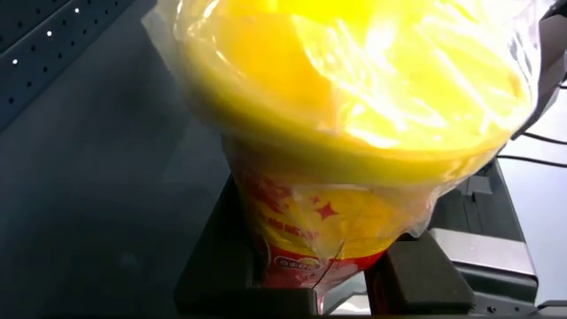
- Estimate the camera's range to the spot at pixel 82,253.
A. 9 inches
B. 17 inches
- A. 9 inches
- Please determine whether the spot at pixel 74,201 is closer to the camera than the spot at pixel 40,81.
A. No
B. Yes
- B. Yes
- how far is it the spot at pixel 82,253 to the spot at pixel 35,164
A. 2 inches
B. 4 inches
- B. 4 inches
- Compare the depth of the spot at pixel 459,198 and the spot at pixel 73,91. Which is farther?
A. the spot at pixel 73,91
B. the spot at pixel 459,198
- B. the spot at pixel 459,198
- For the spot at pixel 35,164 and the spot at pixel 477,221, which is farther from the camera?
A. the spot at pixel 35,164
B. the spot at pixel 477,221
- B. the spot at pixel 477,221
